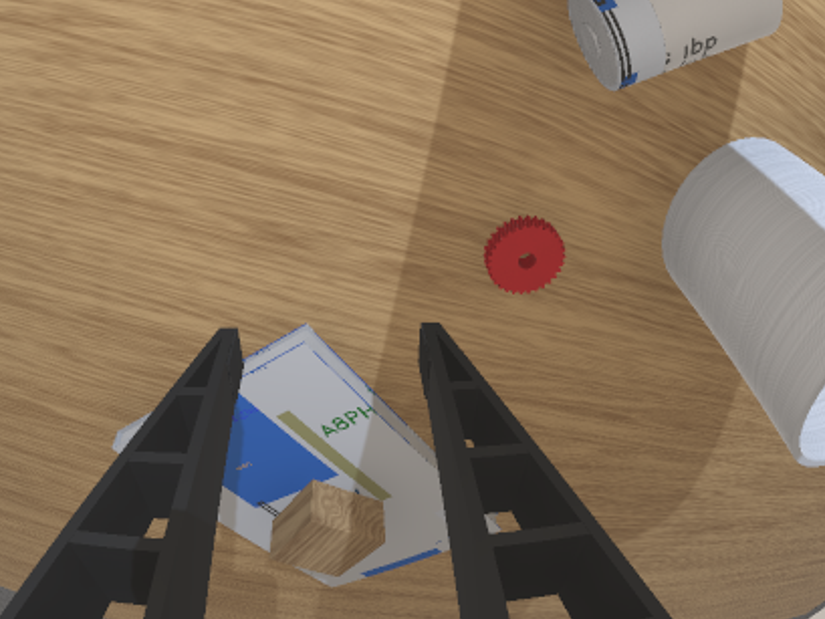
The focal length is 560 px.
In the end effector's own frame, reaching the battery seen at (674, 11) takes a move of 94 mm to the right, 97 mm up and 12 mm forward.
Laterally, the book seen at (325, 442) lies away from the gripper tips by 5 mm to the left.
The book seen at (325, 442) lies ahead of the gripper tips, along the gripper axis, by 44 mm.
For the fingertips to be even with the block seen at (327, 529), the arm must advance 22 mm.
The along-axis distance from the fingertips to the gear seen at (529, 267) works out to 44 mm.
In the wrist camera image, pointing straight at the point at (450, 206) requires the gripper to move up.
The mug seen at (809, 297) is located 140 mm from the end effector's fingertips.
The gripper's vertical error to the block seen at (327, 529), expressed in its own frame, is 127 mm down.
